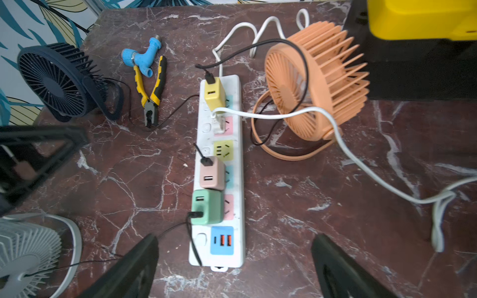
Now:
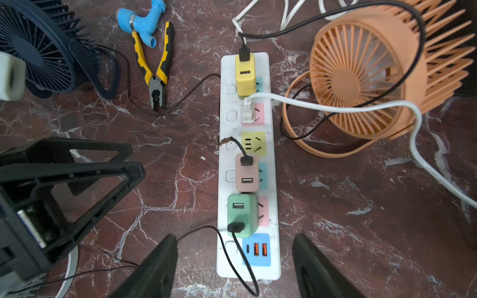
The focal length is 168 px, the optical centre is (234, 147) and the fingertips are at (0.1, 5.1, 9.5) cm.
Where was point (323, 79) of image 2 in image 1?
[277, 93]
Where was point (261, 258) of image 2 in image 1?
[226, 248]
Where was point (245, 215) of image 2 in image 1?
[204, 206]
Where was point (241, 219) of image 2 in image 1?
[201, 209]
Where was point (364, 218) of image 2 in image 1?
[322, 213]
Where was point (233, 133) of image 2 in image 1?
[207, 142]
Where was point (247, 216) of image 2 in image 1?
[206, 206]
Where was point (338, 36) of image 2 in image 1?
[274, 61]
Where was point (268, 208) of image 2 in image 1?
[233, 204]
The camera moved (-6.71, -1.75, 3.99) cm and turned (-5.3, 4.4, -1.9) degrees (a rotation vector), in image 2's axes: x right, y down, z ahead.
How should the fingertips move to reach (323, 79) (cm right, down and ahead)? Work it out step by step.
Match in image 1: (277, 93)
Lens distortion: small
Without the rotation = (277, 93) rotated by (5.3, -4.4, 1.9) degrees = (267, 78)
Parallax in x = 267 - 323 = -56 px
Pixels from centre = 267 - 234 = 33 px
Depth = (focal length * move right - pixels from centre * move ahead) / parallax = (168 * (-6.71) - 33 * 3.99) / (-56) = (-1127.28 - 131.67) / (-56) = -1258.95 / (-56) = 22.5 cm
Right of the camera ~ 12.0 cm
Down from the camera ~ -8.6 cm
Offset = (right, down, depth) - fingertips = (12.0, -8.6, 22.5) - (0.1, 5.1, 9.5) = (11.9, -13.7, 13.0) cm
Between the fingers? no
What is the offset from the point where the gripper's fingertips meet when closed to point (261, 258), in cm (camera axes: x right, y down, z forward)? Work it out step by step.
Match in image 1: (226, 248)
Lens distortion: small
Without the rotation = (226, 248) rotated by (5.3, -4.4, 1.9) degrees = (211, 228)
Parallax in x = 211 - 261 = -50 px
Pixels from centre = 211 - 234 = -23 px
Depth = (focal length * move right - pixels from centre * move ahead) / parallax = (168 * (-6.71) - (-23) * 3.99) / (-50) = (-1127.28 - (-91.77)) / (-50) = -1035.51 / (-50) = 20.7 cm
Right of the camera ~ 3.4 cm
Down from the camera ~ 12.8 cm
Offset = (right, down, depth) - fingertips = (3.4, 12.8, 20.7) - (0.1, 5.1, 9.5) = (3.3, 7.7, 11.2) cm
Between the fingers? no
